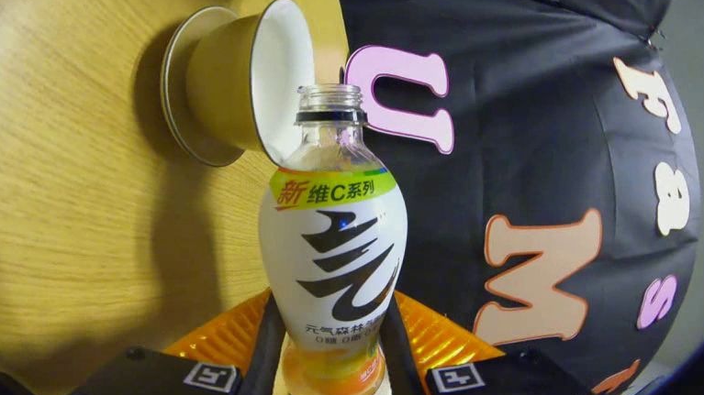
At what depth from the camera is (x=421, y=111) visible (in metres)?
0.666

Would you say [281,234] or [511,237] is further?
[511,237]

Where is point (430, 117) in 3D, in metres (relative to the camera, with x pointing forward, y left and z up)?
(0.655, -0.189, 0.210)

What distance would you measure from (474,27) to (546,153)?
41.7 centimetres

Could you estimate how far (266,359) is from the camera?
8.6cm

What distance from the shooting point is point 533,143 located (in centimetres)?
64.9

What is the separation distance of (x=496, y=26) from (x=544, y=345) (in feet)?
3.117

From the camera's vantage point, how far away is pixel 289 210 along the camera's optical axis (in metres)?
0.095

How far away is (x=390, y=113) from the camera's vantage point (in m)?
0.668

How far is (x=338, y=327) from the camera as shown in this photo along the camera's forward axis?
10.7cm

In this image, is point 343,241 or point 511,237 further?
point 511,237

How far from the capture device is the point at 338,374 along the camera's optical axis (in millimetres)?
121

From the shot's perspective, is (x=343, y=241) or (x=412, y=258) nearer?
(x=343, y=241)

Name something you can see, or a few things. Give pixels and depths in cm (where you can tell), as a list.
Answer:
- cup (263, 82)
- bottle (334, 242): 9.4 cm

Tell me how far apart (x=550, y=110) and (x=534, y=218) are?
0.338 metres

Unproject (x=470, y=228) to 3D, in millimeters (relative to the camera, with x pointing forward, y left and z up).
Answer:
(681, -291, -92)

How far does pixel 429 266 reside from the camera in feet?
2.230

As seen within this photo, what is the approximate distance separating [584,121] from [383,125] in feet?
1.955
